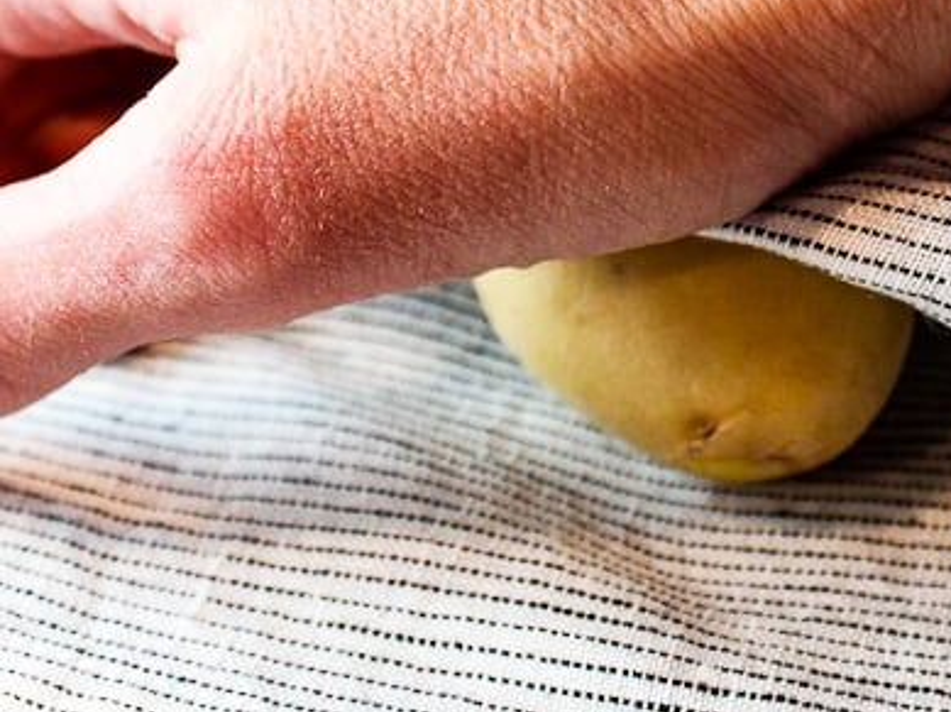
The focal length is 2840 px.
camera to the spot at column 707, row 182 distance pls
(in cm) approx. 34.9cm
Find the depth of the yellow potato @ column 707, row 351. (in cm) approx. 36.2cm
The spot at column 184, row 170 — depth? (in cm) approx. 33.8cm
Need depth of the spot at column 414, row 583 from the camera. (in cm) approx. 35.4cm
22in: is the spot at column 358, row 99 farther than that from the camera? nope
